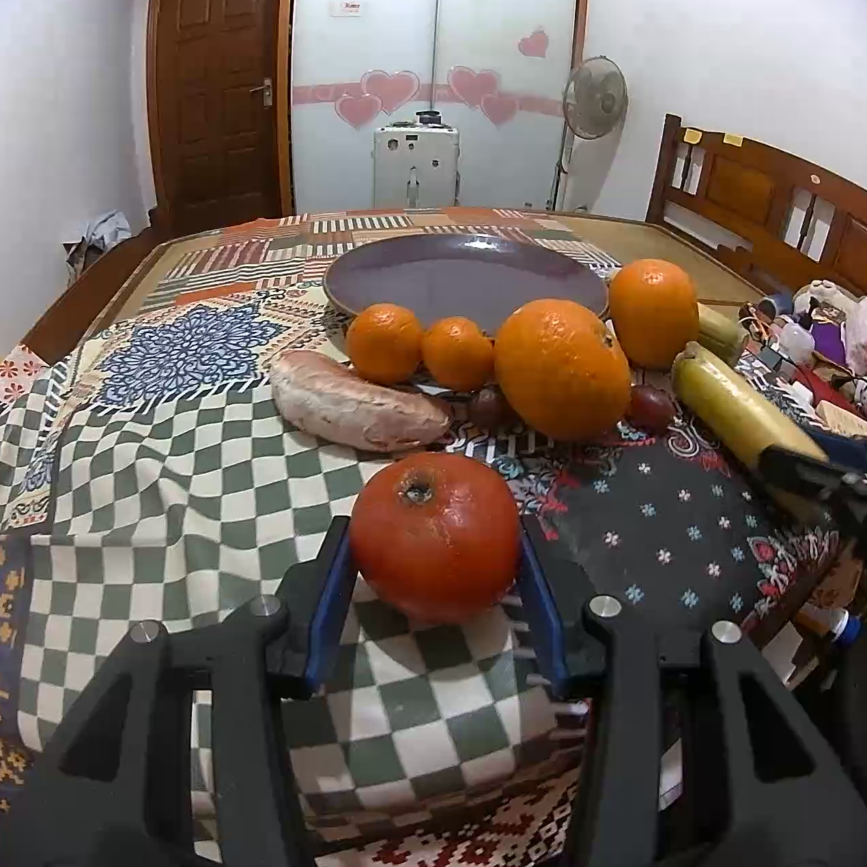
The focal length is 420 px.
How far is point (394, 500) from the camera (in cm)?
10.1
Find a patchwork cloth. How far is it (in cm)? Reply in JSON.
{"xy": [153, 476], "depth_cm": 14.2}
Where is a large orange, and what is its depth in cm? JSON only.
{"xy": [563, 372], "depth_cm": 15.1}
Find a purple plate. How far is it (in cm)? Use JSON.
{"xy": [476, 276], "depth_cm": 30.5}
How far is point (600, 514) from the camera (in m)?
0.152
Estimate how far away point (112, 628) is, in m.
0.100
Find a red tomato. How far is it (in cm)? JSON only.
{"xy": [434, 529], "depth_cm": 9.5}
